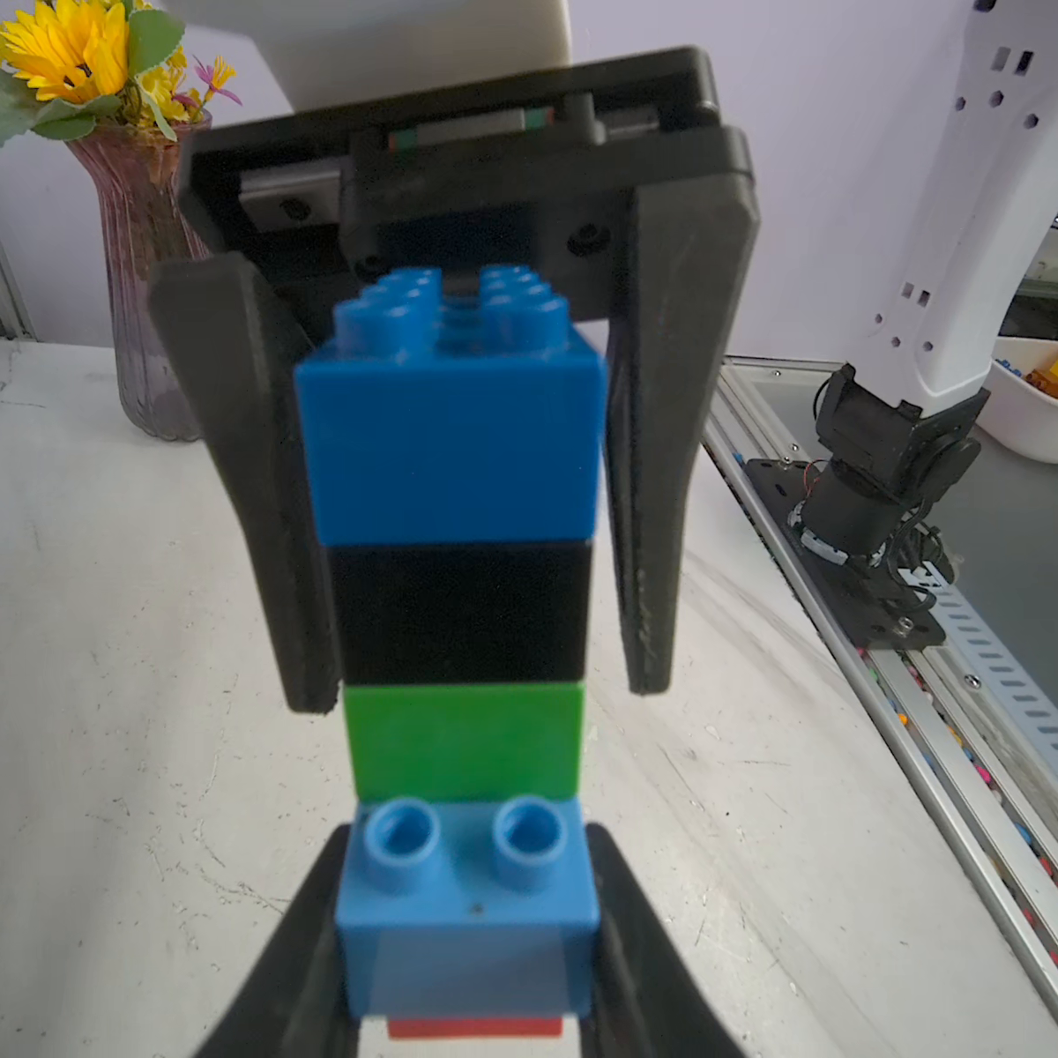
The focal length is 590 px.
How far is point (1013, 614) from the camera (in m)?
0.472
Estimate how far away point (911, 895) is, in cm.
30.5
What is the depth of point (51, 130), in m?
0.334
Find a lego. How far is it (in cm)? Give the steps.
Location: (467, 905)
Edges: (336, 909), (598, 907)
Size in pixels = sqrt((598 - 336)^2 + (909 - 907)^2) = 262 px
Physical size: about 3.2 cm
Depth = focal length * physical size / size in pixels = 590 * 3.2 / 262 = 7.2 cm
